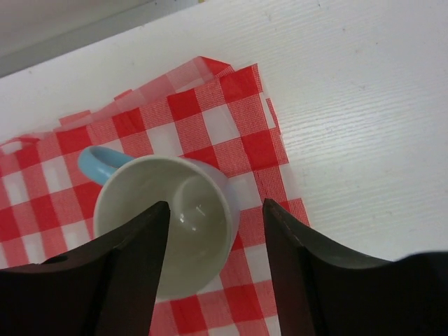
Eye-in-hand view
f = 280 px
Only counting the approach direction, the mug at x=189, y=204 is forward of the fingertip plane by 58 millimeters.
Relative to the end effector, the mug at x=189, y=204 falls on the left.
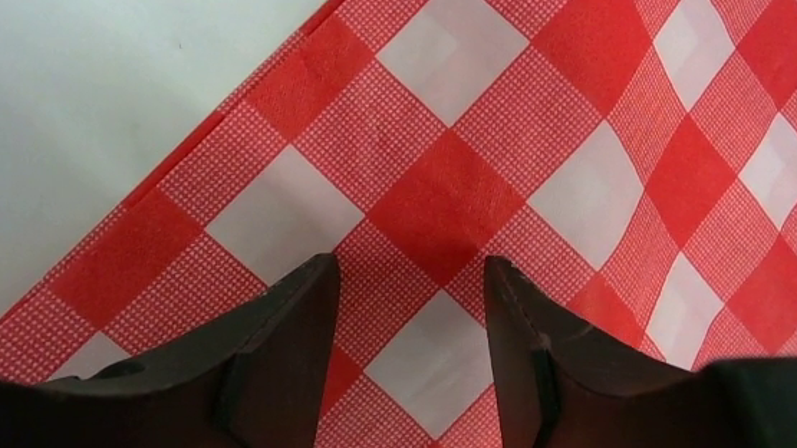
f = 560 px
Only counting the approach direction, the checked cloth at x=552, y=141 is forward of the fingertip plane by 29 millimeters.
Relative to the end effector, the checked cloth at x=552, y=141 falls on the right.
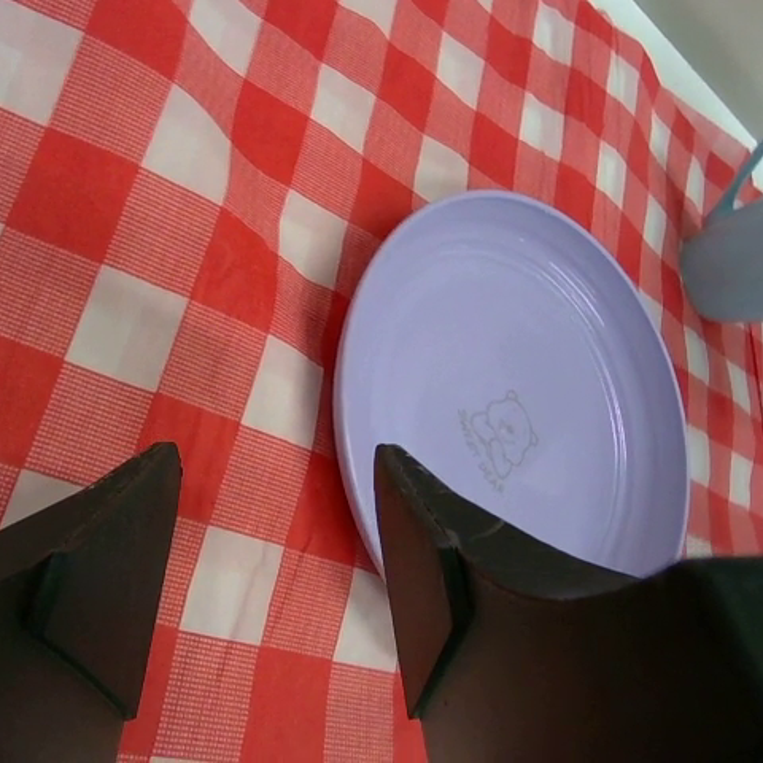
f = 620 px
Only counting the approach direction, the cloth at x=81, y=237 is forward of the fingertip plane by 72 millimeters.
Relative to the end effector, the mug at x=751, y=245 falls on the right.
